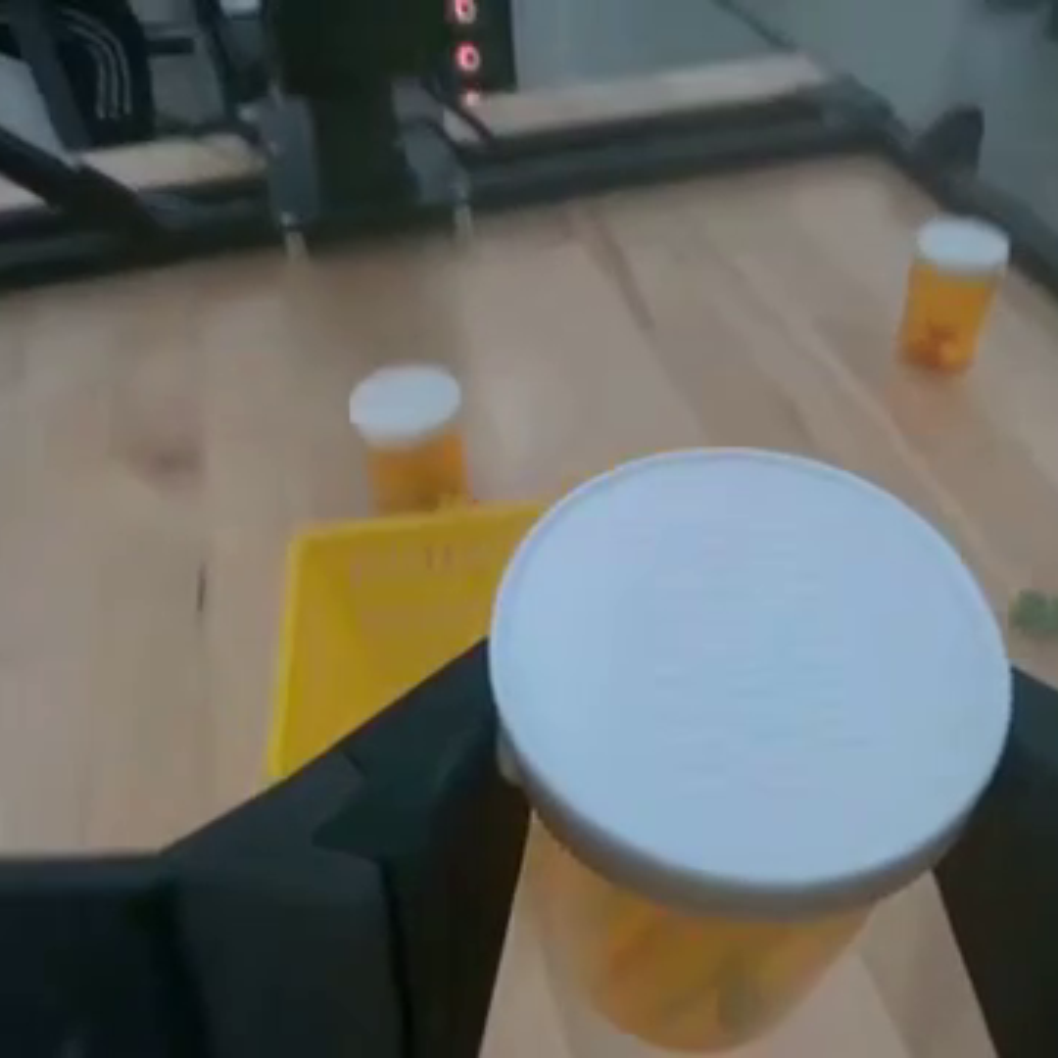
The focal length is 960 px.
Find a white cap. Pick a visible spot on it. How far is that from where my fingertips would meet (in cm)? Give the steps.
Where the fingertips would meet: at (699, 691), depth: about 10.9 cm
White cap: at (753, 692), depth: about 8.1 cm
Forward = object depth - fingertip depth = 8.1 - 10.9 = -2.8 cm
Right of the fingertips: about 0.2 cm
Down from the fingertips: about -0.5 cm
Straight-line distance = sqrt(forward^2 + right^2 + down^2) = sqrt((-2.8)^2 + 0.2^2 + (-0.5)^2) = 2.9 cm
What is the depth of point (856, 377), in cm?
51.1
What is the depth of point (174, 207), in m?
0.59
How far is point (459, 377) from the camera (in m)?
0.51
